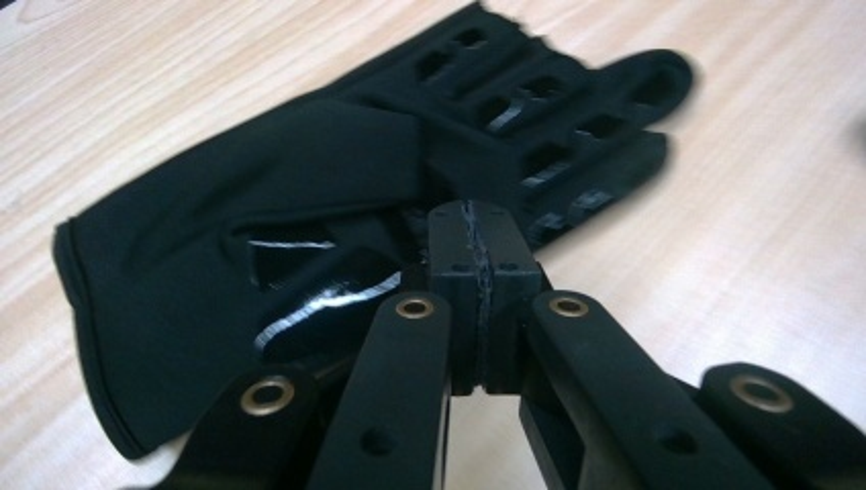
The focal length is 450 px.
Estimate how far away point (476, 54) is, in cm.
18.1
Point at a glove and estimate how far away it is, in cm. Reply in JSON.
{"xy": [229, 264], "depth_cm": 15.3}
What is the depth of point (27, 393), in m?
0.148
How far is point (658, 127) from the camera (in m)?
0.165
